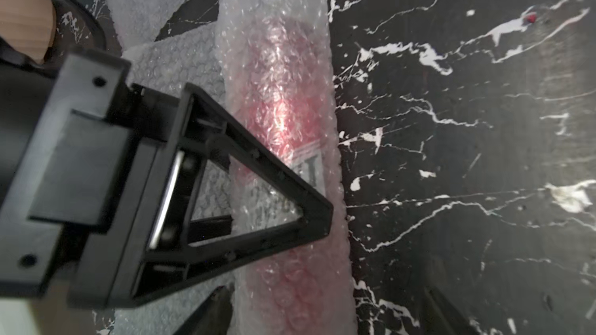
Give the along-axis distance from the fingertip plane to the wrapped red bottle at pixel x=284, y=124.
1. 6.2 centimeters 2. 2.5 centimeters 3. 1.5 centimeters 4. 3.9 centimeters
1

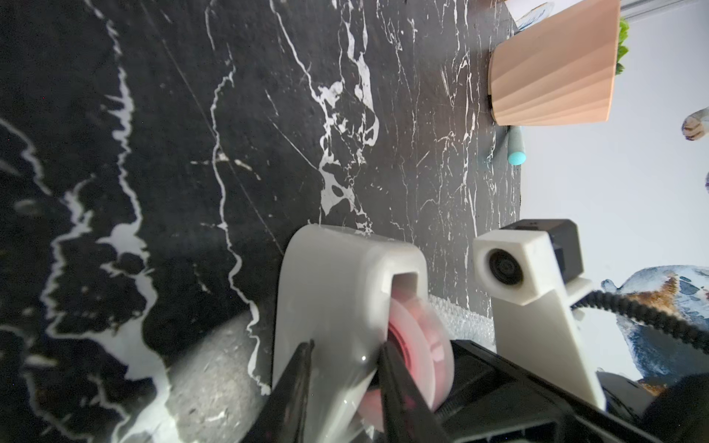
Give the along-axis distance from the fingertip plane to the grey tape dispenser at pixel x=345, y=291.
0.6 centimeters

